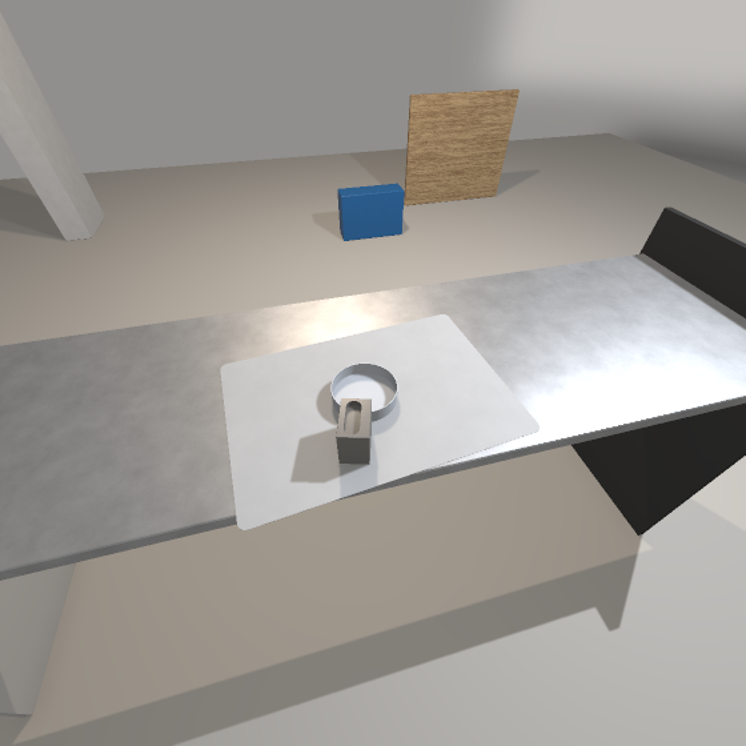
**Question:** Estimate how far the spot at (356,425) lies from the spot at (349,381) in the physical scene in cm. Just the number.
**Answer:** 16

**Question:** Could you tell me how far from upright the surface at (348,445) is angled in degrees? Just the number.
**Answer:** 0

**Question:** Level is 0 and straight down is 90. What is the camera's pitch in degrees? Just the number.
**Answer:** 45

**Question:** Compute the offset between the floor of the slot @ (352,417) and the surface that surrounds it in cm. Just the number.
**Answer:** 1

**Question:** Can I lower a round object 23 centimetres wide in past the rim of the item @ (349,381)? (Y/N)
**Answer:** N.

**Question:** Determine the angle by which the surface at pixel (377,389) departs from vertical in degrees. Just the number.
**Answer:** 90

